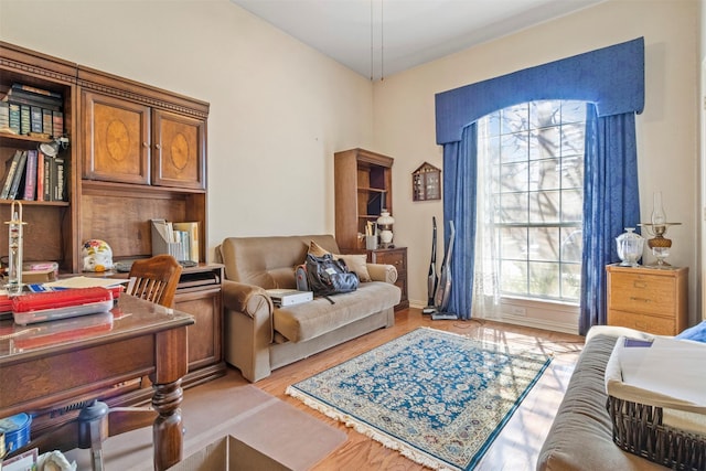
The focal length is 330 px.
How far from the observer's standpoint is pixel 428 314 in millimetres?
3959

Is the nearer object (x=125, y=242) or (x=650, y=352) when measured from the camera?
(x=650, y=352)

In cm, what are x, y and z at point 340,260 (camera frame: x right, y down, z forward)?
(-13, 25, 328)

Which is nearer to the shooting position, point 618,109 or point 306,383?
point 306,383

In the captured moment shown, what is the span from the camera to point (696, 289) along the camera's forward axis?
2.65 metres

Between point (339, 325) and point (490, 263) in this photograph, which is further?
point (490, 263)

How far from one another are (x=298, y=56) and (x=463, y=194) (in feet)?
8.17

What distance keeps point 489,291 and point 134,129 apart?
12.1 ft

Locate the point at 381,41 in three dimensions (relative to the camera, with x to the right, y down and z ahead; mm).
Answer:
(325, -2243, 3783)

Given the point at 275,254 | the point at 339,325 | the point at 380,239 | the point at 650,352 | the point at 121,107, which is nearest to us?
the point at 650,352

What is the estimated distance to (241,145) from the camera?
320cm

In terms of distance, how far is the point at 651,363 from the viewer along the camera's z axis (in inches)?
38.7

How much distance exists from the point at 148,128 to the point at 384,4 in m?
2.43

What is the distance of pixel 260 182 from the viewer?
3383mm

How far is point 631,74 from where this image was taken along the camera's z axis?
9.40 feet

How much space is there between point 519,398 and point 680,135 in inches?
104

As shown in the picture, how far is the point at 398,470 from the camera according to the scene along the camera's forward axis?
1.45 meters

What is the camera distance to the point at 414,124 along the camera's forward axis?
4363mm

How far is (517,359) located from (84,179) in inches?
129

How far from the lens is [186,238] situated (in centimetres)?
255

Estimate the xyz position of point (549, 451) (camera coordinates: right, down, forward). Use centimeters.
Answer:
(51, 56, 85)

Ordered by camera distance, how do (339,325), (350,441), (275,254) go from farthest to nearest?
(275,254)
(339,325)
(350,441)

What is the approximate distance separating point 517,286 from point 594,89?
6.83ft
